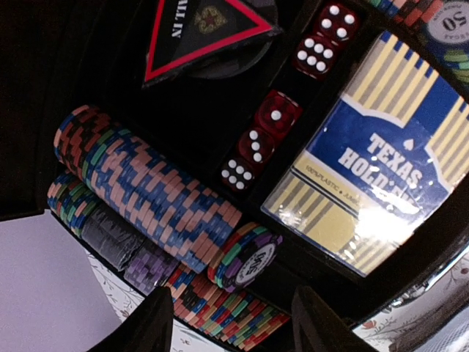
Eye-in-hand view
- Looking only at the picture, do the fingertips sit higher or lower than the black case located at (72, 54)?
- Lower
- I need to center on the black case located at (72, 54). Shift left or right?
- Left
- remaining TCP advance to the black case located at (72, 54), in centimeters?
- 4.9 cm
